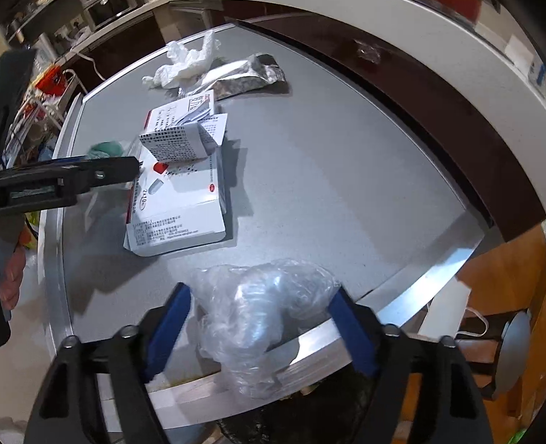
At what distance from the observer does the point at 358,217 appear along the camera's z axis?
137 millimetres

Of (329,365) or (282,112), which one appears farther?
(282,112)

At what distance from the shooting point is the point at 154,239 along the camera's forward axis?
0.12 m

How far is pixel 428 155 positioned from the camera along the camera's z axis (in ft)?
0.50

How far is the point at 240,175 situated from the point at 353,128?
0.342 feet

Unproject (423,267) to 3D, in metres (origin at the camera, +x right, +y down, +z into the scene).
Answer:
(0.097, 0.028, 0.116)

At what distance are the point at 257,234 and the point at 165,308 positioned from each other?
7.3 cm

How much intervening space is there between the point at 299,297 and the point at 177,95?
25.3cm

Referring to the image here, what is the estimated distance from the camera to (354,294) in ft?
0.39

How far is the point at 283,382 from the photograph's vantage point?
95 millimetres

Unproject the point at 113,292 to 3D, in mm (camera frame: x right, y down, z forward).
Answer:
(-118, 51, 126)

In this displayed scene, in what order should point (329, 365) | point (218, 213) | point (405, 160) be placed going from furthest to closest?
1. point (405, 160)
2. point (218, 213)
3. point (329, 365)

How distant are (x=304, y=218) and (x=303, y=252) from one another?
0.02 meters

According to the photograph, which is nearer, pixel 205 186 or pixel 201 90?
pixel 205 186

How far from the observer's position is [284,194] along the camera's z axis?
14.7cm

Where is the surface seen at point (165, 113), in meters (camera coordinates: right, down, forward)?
(-0.097, -0.102, 0.169)

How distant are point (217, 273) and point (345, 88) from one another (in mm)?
216

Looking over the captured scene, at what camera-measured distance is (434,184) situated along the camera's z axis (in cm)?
14.2

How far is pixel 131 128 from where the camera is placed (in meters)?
0.20

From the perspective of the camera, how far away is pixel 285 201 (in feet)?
0.48

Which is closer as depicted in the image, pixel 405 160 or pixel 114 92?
pixel 405 160

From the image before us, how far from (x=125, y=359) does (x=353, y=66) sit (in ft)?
0.88

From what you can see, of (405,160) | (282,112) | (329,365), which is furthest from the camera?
(282,112)
